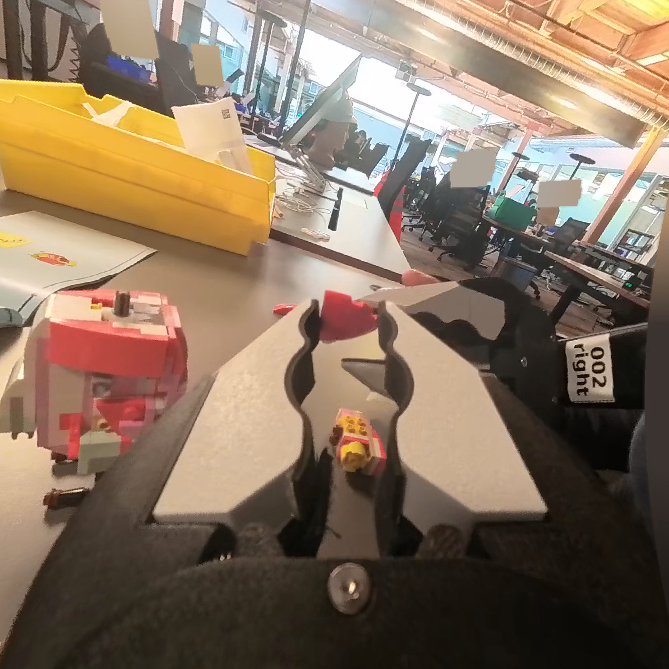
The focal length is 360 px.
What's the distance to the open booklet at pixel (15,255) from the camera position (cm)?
around 30.6cm
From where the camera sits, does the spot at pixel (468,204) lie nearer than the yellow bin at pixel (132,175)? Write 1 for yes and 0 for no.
0
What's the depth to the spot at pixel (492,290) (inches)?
around 7.8in
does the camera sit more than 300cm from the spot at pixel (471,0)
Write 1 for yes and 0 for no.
1
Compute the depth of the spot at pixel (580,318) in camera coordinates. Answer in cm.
around 391.4cm
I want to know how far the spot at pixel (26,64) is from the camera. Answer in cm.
around 418.3cm
